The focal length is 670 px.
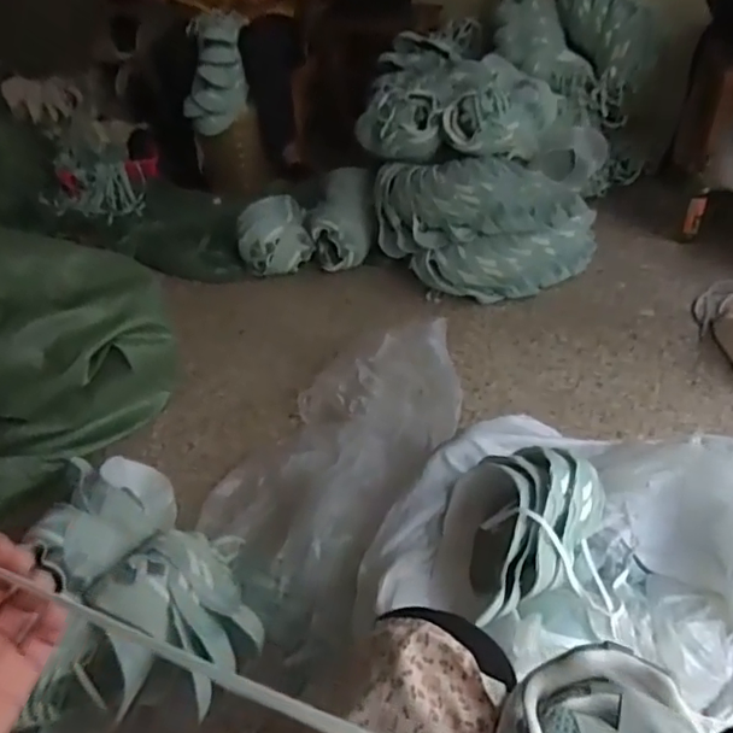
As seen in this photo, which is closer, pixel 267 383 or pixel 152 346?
pixel 152 346

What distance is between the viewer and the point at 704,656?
73.3 centimetres

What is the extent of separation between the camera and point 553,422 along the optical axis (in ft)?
3.948

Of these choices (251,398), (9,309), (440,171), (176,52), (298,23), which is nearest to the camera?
(9,309)

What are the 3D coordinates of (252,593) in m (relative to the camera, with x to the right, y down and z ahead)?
(-0.160, 0.318, 0.939)

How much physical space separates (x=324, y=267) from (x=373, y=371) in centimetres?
55.3

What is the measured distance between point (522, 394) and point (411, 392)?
0.253m

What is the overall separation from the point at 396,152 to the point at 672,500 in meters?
1.033

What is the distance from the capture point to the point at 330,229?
1.639 metres

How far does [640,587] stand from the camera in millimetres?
818

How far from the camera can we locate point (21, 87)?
213.9 cm

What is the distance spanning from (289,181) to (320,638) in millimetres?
1670

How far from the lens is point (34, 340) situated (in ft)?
3.726

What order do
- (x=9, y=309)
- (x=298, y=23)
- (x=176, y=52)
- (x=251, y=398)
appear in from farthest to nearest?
(x=298, y=23), (x=176, y=52), (x=251, y=398), (x=9, y=309)

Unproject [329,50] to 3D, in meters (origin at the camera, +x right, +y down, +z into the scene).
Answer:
(-0.125, -1.074, 2.275)

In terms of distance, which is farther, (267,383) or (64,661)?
(267,383)

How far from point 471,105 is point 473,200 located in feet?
0.695

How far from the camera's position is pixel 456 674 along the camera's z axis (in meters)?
0.410

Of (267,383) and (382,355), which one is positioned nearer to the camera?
(382,355)

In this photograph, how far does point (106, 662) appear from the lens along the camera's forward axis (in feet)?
2.691

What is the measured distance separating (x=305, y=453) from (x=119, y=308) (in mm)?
436

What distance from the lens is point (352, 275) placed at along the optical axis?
5.593 ft

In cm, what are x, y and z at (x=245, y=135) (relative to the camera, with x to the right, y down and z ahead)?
(-36.7, -69.8, 202.9)
